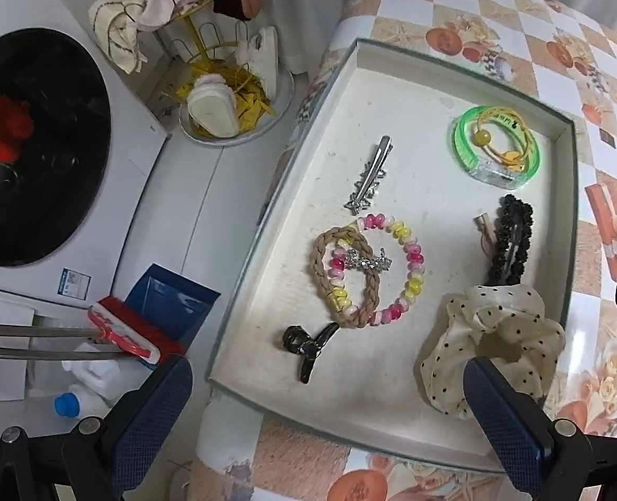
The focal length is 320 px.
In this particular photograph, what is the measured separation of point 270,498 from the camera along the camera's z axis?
0.615ft

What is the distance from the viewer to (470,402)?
9.5cm

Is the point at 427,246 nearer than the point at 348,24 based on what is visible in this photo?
Yes

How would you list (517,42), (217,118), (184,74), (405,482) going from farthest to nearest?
1. (184,74)
2. (217,118)
3. (517,42)
4. (405,482)

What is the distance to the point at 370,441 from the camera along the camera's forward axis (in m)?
0.17

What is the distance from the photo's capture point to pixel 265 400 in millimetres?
188

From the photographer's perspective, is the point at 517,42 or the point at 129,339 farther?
the point at 129,339

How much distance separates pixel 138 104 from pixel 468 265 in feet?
3.01

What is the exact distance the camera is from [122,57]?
57.3 centimetres

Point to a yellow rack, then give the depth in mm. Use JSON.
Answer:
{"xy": [196, 36], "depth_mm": 699}

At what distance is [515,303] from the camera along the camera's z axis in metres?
0.16

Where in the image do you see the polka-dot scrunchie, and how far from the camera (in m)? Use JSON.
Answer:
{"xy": [491, 336], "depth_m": 0.176}

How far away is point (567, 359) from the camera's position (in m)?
0.19

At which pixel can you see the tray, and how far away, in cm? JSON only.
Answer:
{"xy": [570, 199], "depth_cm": 19.4}

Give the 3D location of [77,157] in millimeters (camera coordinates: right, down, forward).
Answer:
(-557, -229, 615)

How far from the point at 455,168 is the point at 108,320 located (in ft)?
2.52

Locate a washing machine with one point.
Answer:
[17, 146]

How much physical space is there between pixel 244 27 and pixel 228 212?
57.2 cm

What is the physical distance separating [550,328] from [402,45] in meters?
0.30

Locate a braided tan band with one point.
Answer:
[319,269]

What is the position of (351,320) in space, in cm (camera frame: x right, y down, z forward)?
(2.8, 4.6, 20.6)

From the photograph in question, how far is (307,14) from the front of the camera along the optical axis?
2.330ft
